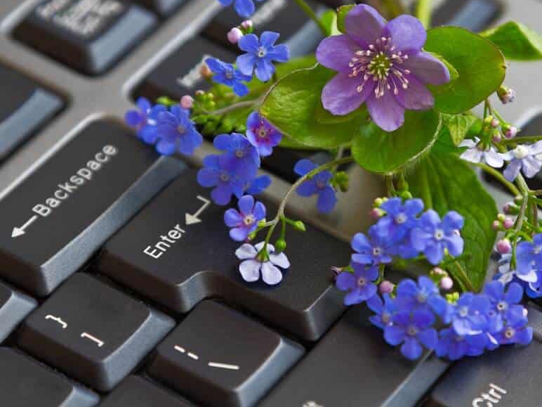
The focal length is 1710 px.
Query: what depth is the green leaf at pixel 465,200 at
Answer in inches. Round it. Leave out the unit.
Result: 11
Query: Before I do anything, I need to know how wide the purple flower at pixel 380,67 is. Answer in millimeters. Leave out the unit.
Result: 20
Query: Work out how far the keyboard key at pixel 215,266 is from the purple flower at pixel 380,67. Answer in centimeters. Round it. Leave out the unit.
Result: 4
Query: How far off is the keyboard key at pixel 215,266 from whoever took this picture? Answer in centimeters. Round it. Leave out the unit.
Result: 28
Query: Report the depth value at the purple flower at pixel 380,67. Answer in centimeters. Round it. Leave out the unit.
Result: 26
